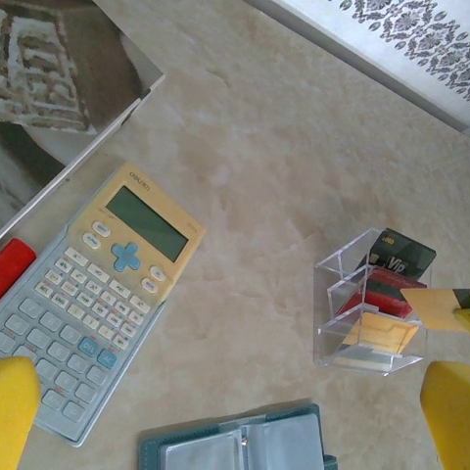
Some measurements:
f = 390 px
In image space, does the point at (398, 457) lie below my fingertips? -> Yes.
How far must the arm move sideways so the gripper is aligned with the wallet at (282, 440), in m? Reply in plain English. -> With respect to the gripper tips, the lateral displacement of the wallet at (282, 440) is 0.040 metres to the right.
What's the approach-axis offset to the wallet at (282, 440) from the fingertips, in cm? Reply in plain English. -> Depth-wise, along the approach, the wallet at (282, 440) lies in front of the fingers by 12.3 centimetres.
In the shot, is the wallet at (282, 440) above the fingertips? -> No.
